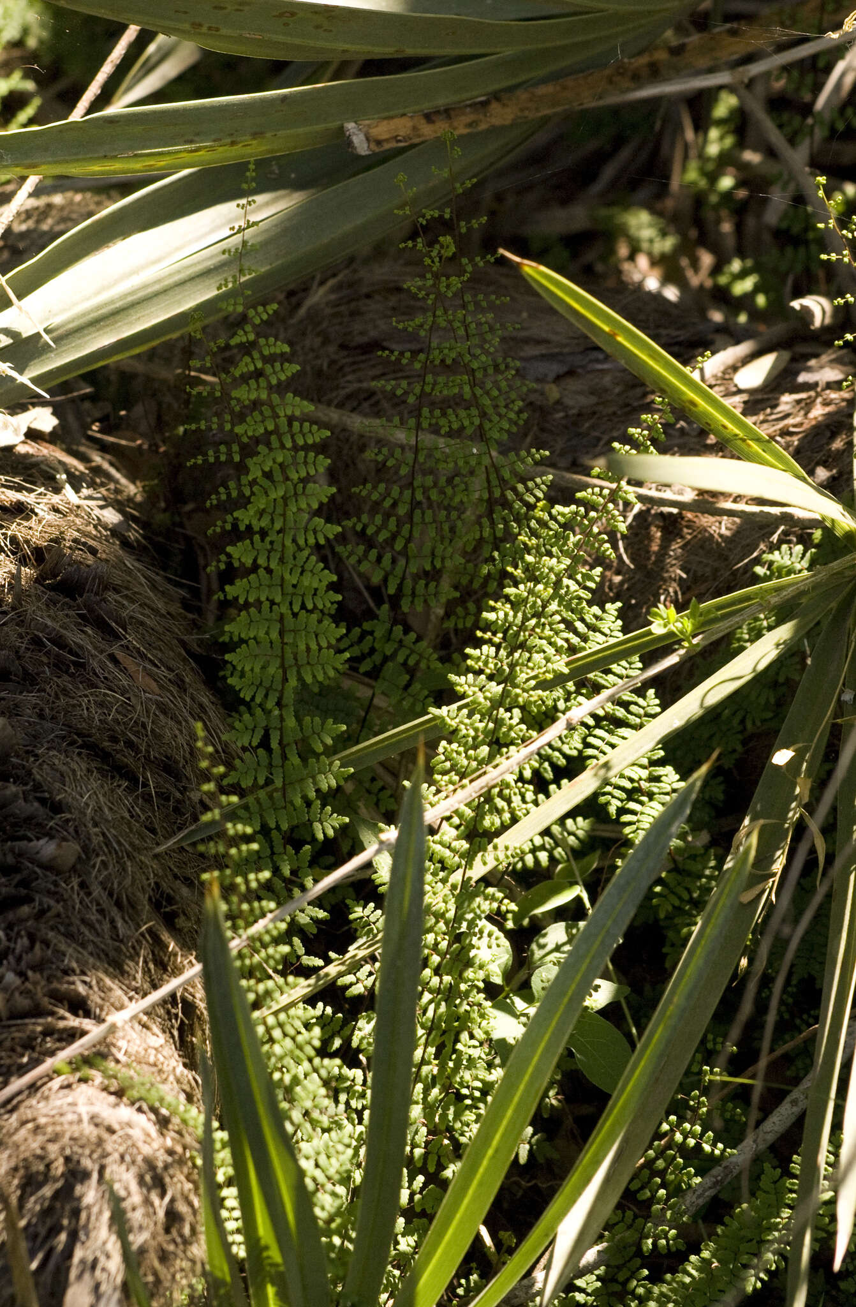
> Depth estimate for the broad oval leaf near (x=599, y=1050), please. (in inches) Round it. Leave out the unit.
31
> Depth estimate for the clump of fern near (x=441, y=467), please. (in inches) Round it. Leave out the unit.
35
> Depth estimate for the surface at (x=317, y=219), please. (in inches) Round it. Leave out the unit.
37
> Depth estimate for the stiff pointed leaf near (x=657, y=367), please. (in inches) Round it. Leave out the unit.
30
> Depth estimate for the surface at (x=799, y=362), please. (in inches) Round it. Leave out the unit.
42
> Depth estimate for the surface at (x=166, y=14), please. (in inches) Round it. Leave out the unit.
32
